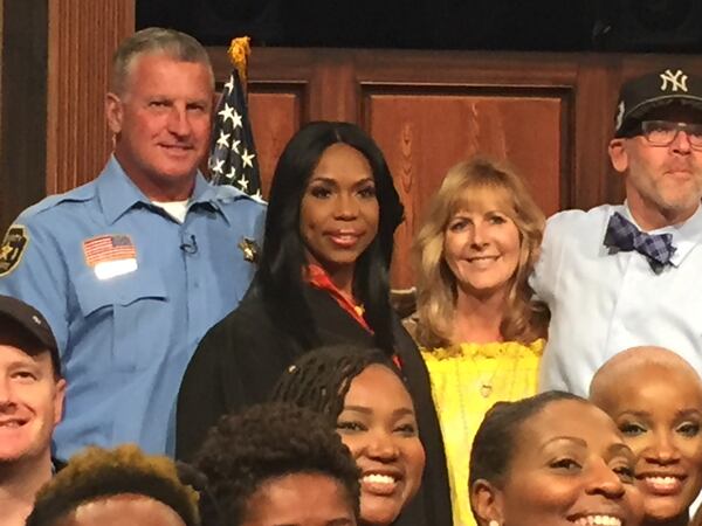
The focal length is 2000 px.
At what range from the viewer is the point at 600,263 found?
13.2 feet

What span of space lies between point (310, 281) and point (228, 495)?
3.62 ft

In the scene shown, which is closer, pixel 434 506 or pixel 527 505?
pixel 527 505

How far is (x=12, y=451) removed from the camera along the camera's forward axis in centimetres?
322

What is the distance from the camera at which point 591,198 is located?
6.00 metres

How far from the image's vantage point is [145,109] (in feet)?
12.8

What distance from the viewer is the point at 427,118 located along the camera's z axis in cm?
604

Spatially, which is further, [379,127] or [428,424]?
[379,127]

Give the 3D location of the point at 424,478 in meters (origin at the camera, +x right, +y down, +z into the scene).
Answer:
(0.14, 0.40, 3.73)

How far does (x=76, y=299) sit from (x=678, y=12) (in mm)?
2787

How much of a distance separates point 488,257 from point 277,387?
1001mm

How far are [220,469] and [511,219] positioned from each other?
4.98 feet

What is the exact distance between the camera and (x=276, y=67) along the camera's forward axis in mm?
6051

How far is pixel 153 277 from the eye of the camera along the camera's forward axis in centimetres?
389

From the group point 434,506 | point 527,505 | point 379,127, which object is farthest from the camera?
point 379,127

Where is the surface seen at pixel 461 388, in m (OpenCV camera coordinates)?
(0.22, 0.25, 4.01)

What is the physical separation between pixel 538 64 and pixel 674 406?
9.11ft

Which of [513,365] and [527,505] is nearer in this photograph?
[527,505]

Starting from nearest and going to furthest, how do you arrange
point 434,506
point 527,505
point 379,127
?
point 527,505, point 434,506, point 379,127

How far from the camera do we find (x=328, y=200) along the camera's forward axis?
148 inches

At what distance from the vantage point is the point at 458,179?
13.5 feet

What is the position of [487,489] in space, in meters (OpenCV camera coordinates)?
(0.22, 0.36, 3.19)

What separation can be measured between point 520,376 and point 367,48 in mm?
2271
